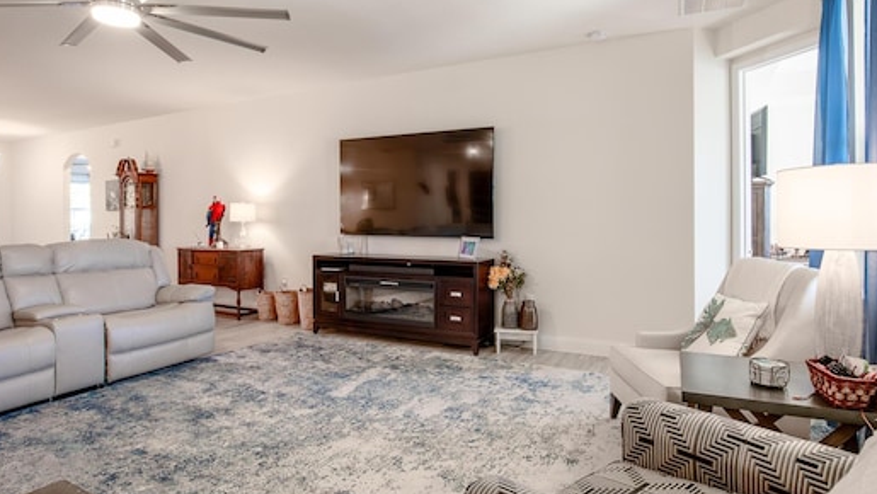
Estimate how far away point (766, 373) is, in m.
1.856
